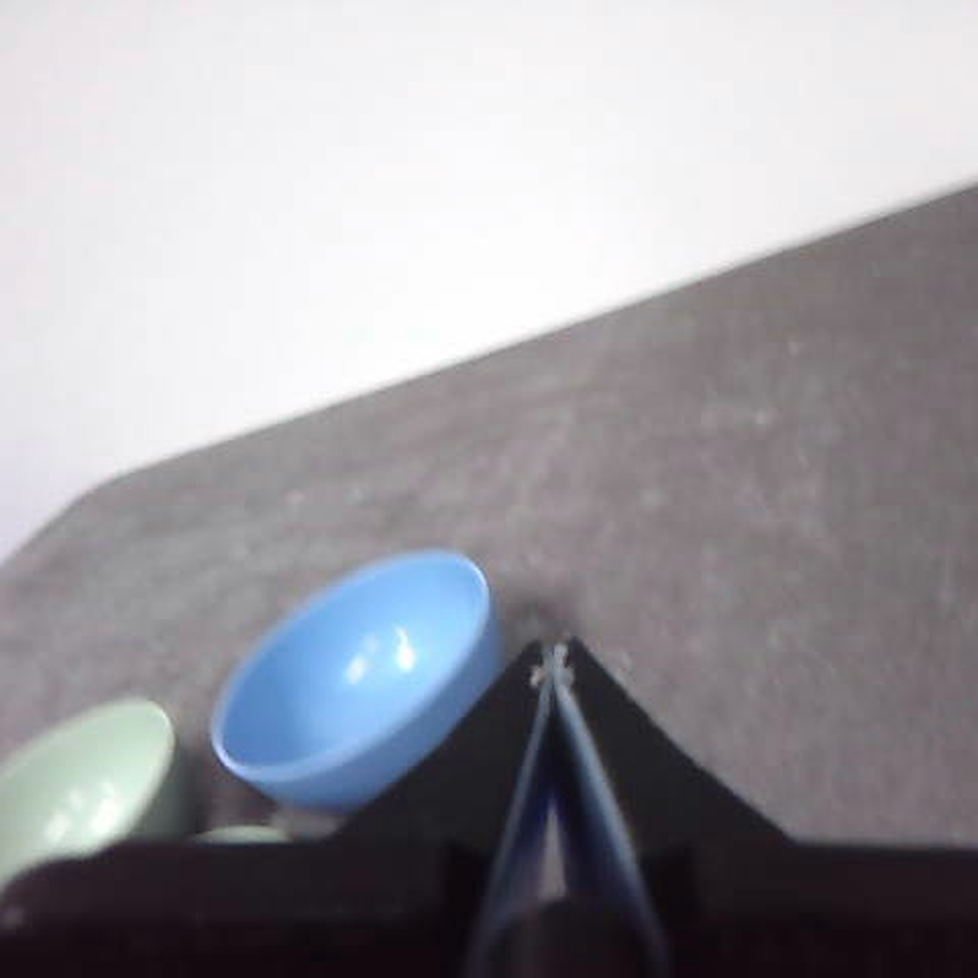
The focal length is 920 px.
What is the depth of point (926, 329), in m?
0.537
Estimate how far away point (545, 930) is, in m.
0.079
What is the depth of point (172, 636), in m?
0.636
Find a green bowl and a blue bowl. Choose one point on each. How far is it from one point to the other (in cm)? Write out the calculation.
Green bowl: pixel (39, 828), depth ~ 46.3 cm
Blue bowl: pixel (353, 683), depth ~ 46.3 cm
Offset in the image plane ~ 17.3 cm
Depth offset = 46.3 - 46.3 = 0.0 cm
Straight-line distance = sqrt(offset in the image plane**2 + depth offset**2) = sqrt(17.3**2 + 0.0**2) = 17.3 cm
